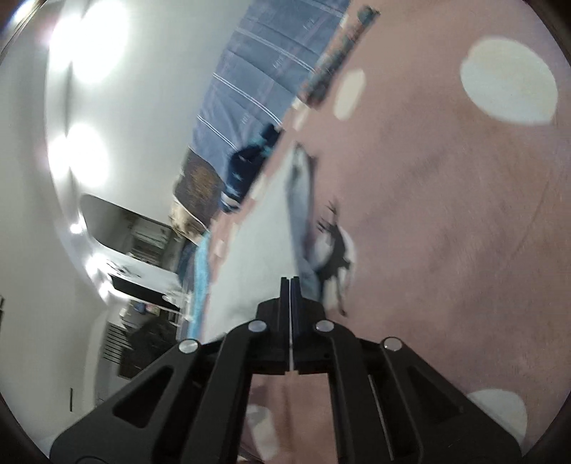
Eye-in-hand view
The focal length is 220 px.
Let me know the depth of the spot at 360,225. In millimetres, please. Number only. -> 156
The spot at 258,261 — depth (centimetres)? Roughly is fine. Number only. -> 32
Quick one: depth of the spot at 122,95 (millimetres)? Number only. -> 1041
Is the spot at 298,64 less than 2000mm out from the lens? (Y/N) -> Y
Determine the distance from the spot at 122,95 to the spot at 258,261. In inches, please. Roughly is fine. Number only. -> 66
